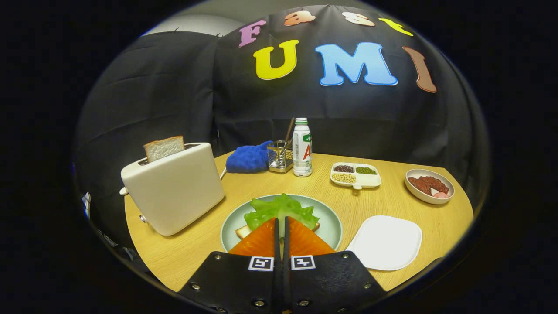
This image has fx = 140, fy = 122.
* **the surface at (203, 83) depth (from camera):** 0.83 m
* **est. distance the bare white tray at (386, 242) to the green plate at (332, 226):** 0.12 m
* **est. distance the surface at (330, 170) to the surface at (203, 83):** 1.15 m
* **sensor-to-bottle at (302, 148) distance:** 0.43 m
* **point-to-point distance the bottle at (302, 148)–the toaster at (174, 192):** 0.36 m
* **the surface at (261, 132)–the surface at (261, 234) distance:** 0.80 m
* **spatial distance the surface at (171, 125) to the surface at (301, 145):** 0.92 m
